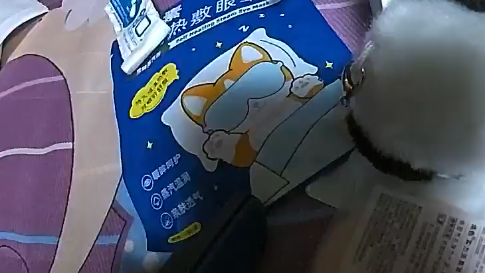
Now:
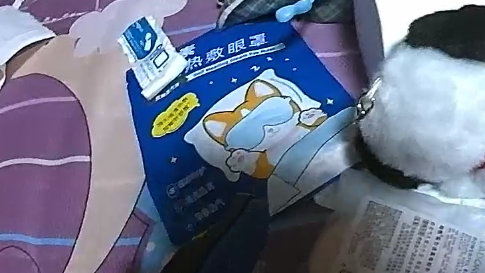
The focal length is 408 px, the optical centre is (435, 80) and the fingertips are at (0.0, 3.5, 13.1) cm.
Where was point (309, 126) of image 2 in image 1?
[301, 98]
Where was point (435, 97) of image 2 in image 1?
[447, 67]
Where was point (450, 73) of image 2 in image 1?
[468, 33]
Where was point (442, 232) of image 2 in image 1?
[474, 234]
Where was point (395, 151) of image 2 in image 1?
[395, 138]
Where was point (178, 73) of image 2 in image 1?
[160, 40]
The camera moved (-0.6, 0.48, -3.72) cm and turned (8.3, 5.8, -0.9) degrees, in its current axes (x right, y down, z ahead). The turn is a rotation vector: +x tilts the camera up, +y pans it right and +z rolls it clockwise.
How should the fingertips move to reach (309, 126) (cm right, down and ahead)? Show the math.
In image 1: (301, 98)
Lens distortion: small
Corrected for the turn = (301, 98) rotated by (-8.3, -5.8, 0.9) degrees = (250, 157)
Shift in x = 250 - 309 = -59 px
Pixels from centre = 250 - 435 = -185 px
Depth = (focal length × move right - pixels from centre × move ahead) / shift = (408 × (-0.6) - (-185) × (-3.72)) / (-59) = (-244.8 - 688.2) / (-59) = -933 / (-59) = 15.8 cm
Right of the camera ≈ -5.1 cm
Down from the camera ≈ 1.9 cm
Offset = (right, down, depth) - fingertips = (-5.1, 1.9, 15.8) - (0.0, 3.5, 13.1) = (-5.1, -1.6, 2.7) cm
Between the fingers? no
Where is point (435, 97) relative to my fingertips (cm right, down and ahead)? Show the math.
In image 1: (447, 67)
Lens distortion: small
Corrected for the turn = (447, 67) rotated by (-8.3, -5.8, 0.9) degrees = (405, 126)
Shift in x = 405 - 435 = -30 px
Pixels from centre = 405 - 435 = -30 px
Depth = (focal length × move right - pixels from centre × move ahead) / shift = (408 × (-0.6) - (-30) × (-3.72)) / (-30) = (-244.8 - 111.6) / (-30) = -356.4 / (-30) = 11.9 cm
Right of the camera = (x - centre x) × depth / focal length = (435 - 435) × 11.9 / 408 = 0.0 cm
Down from the camera = (y - centre y) × depth / focal length = (97 - 80) × 11.9 / 408 = 0.5 cm
Offset = (right, down, depth) - fingertips = (0.0, 0.5, 11.9) - (0.0, 3.5, 13.1) = (0.0, -3.0, -1.2) cm
Between the fingers? no
